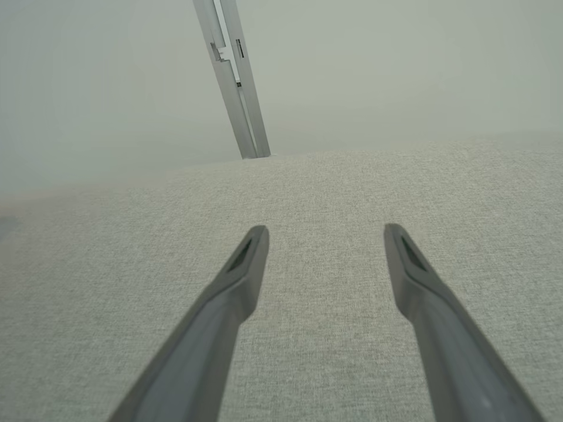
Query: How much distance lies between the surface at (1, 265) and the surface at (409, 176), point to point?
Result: ~16.6 inches
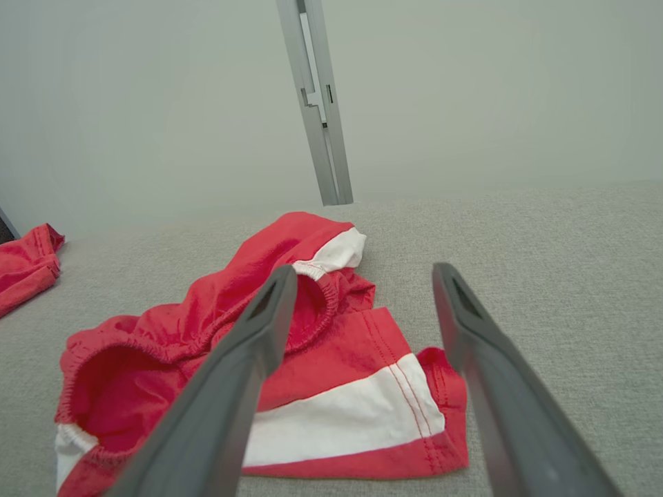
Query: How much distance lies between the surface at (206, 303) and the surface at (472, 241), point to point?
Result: ~9.8 inches
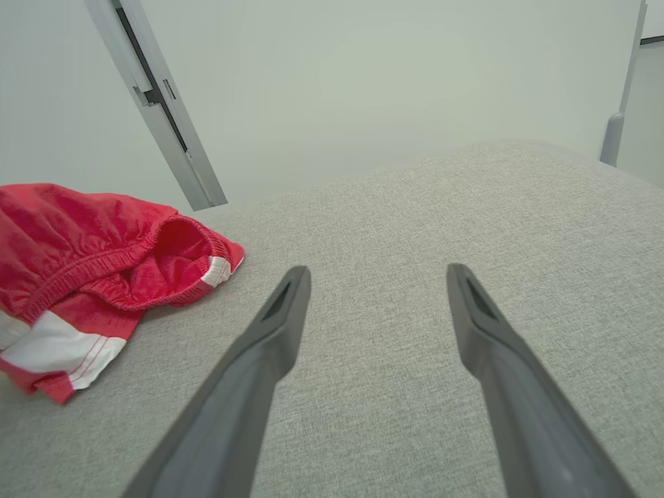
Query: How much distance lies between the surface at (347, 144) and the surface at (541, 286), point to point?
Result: ~22.2 inches
